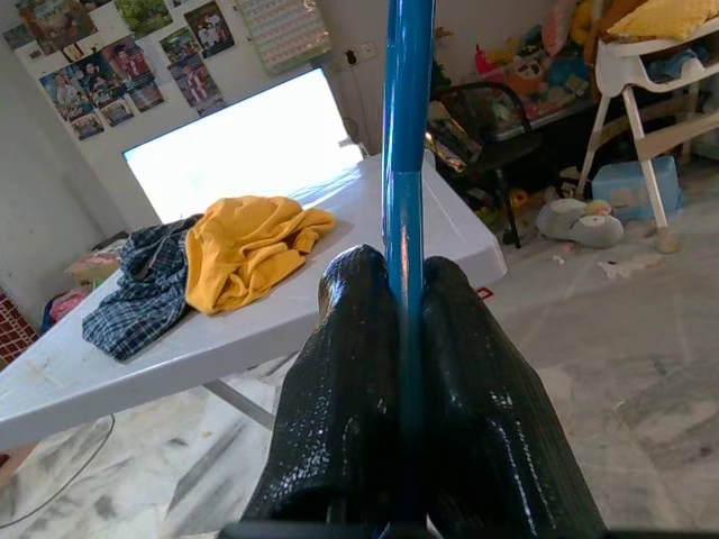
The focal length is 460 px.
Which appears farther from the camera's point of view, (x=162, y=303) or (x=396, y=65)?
(x=162, y=303)

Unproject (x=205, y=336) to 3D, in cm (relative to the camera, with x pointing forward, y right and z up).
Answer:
(54.6, -18.5, -8.6)

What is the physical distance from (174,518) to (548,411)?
1614 millimetres

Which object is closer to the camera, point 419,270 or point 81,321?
point 419,270

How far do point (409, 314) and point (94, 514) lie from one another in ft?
6.214

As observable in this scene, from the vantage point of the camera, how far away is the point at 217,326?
22.07 inches

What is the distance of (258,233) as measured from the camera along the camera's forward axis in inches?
25.22

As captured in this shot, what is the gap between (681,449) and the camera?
975mm

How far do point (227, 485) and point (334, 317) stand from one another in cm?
155.1

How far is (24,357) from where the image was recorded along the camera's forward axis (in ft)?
2.371

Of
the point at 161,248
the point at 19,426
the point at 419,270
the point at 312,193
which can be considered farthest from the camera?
the point at 312,193

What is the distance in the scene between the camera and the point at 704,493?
2.900ft

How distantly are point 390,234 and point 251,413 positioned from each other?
812 mm

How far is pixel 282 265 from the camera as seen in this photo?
60.6 centimetres

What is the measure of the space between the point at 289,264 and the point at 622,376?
1037 millimetres

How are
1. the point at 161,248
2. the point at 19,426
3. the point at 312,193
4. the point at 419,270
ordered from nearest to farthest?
the point at 419,270 → the point at 19,426 → the point at 161,248 → the point at 312,193

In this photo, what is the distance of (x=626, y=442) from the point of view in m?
1.037

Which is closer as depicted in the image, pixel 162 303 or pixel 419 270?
pixel 419 270

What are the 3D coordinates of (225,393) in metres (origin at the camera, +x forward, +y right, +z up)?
(0.807, -0.238, -0.229)

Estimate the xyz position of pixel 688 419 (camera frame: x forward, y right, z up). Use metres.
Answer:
(1.029, 0.751, -0.352)

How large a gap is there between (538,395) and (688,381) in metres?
1.338

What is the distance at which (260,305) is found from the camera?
0.559 metres

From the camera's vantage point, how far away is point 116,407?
0.555 meters
